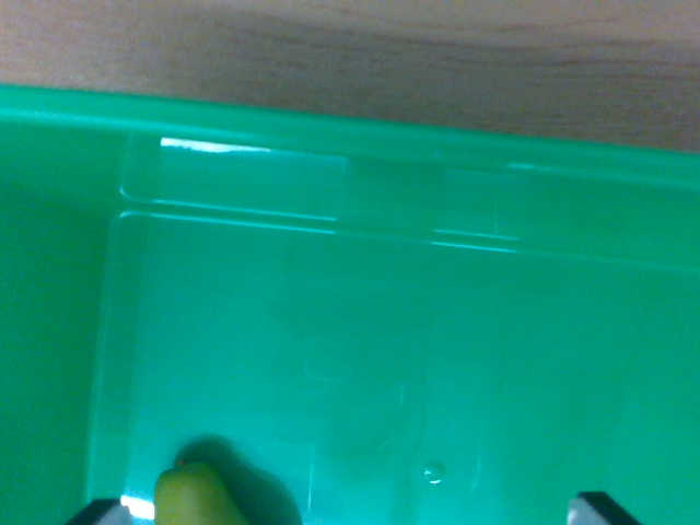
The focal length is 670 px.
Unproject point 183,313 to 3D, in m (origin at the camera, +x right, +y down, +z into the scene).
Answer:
(-0.085, 0.021, 0.332)

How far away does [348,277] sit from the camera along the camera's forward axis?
33.1 centimetres

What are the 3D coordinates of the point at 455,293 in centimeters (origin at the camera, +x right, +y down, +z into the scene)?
(5.0, 1.2, 33.2)

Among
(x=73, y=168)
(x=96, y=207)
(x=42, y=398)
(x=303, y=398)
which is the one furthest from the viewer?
(x=303, y=398)

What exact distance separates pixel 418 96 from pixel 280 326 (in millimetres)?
133

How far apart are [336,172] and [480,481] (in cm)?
18.7

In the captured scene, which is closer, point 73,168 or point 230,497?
point 73,168

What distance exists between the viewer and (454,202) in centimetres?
26.3

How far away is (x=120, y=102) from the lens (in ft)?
0.683

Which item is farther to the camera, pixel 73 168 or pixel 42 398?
pixel 42 398

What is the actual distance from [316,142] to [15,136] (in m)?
0.100

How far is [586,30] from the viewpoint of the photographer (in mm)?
331

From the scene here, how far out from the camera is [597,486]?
336 mm

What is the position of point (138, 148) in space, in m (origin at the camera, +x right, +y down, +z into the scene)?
(-0.074, -0.042, 0.230)

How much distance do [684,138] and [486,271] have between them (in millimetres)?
118

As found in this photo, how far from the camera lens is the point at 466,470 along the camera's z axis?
1.100 ft

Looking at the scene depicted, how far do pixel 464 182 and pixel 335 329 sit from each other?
130mm

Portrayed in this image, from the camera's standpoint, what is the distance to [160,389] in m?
0.333

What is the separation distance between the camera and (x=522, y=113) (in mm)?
333

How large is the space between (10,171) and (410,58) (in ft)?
0.617

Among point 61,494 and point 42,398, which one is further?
point 61,494

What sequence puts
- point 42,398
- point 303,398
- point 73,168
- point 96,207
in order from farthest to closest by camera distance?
point 303,398, point 96,207, point 42,398, point 73,168

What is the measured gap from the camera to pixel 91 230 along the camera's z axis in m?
0.316
